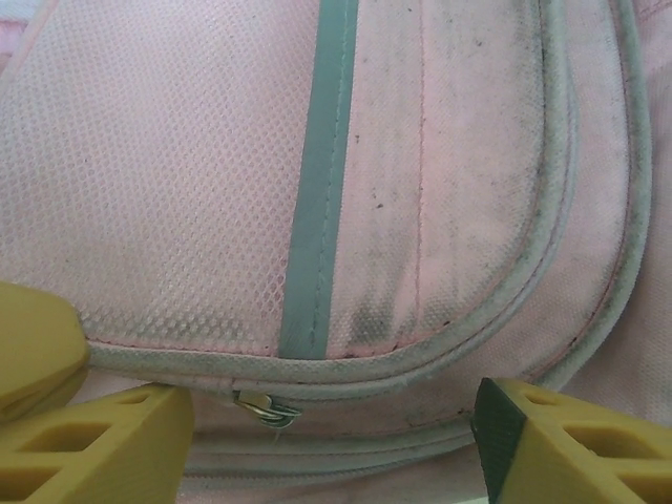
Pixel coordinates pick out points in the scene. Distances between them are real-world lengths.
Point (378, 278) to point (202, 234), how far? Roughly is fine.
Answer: About 4 cm.
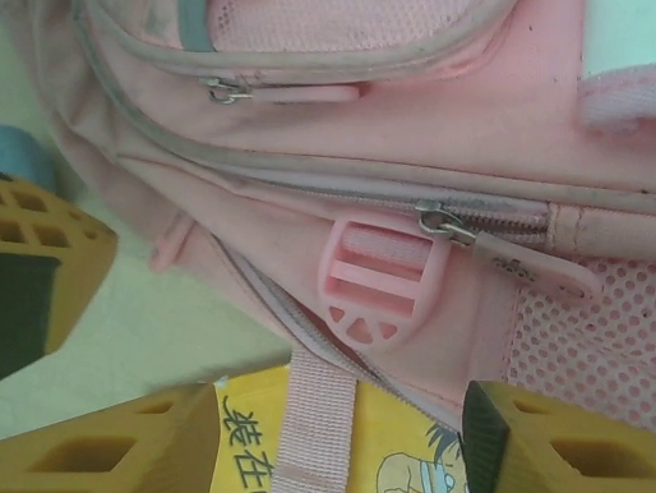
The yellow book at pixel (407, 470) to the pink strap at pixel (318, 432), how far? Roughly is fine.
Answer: About 3 cm.
